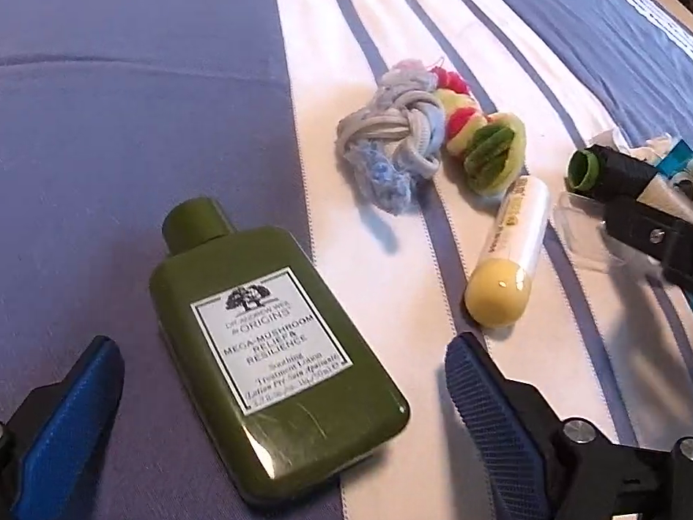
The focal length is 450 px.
width across the green bottle at (272, 354) - 3.9 cm
camera-to-green bottle at (272, 354) distance - 9.4 cm
